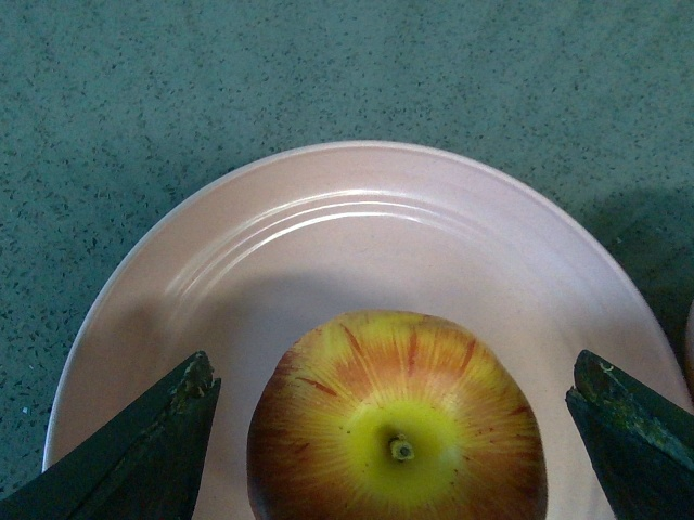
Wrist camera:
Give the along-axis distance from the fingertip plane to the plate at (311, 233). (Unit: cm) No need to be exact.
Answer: 8
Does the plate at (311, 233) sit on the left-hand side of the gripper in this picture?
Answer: Yes
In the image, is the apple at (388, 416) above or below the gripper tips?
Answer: Below
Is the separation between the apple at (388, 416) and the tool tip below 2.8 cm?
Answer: Yes
